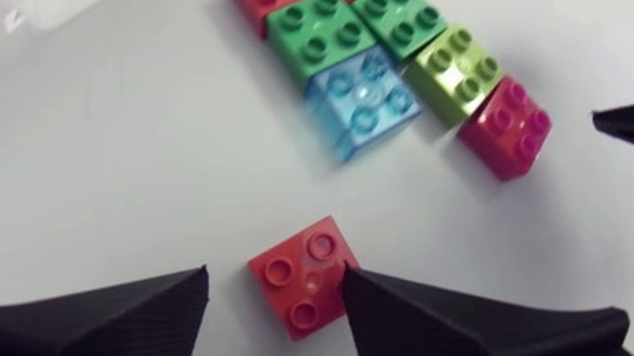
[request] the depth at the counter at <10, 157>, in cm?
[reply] 14.3 cm
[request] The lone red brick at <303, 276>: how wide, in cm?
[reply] 3.2 cm
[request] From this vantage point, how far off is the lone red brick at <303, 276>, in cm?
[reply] 11.7 cm
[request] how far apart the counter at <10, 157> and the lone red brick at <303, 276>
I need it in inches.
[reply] 5.6 in
